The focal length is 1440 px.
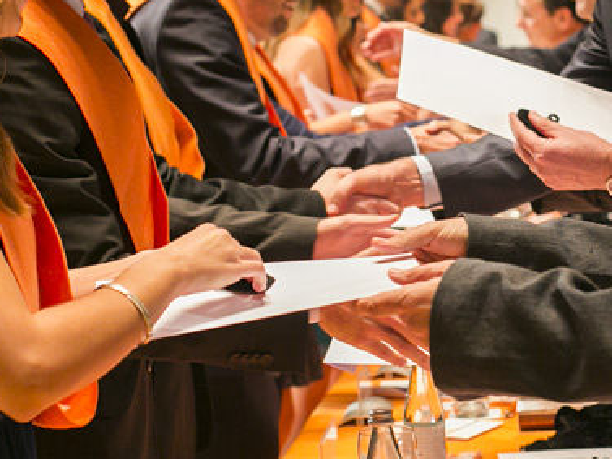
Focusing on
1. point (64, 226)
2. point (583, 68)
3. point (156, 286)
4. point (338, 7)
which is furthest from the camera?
point (338, 7)

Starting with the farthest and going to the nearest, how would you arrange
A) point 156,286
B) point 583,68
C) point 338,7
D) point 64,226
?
point 338,7, point 583,68, point 64,226, point 156,286

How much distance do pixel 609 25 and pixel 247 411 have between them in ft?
4.08

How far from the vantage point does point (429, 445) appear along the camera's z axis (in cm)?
255

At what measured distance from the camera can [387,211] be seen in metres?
3.01

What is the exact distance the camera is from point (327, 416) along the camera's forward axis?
3.35 metres

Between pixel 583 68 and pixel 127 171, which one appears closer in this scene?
pixel 127 171

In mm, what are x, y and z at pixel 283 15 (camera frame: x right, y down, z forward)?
(-74, -703, 4740)

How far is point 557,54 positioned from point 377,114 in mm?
630

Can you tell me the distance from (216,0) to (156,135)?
86 centimetres

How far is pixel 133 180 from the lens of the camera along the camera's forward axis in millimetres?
2313

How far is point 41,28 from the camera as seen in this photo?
2.19 metres

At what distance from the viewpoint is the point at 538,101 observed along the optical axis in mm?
2788

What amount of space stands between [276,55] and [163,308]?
4.41m

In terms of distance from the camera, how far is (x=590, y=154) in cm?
266

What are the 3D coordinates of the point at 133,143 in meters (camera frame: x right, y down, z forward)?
(-0.27, -0.14, 2.32)

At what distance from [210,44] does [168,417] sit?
1244 mm

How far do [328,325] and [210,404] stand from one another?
2.89 feet

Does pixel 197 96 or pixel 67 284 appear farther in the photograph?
pixel 197 96

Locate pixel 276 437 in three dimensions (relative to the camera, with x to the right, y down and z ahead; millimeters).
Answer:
(-70, 514, 3625)

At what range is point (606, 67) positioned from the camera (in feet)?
11.2

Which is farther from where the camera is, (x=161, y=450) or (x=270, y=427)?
(x=270, y=427)

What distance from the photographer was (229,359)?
2446 millimetres
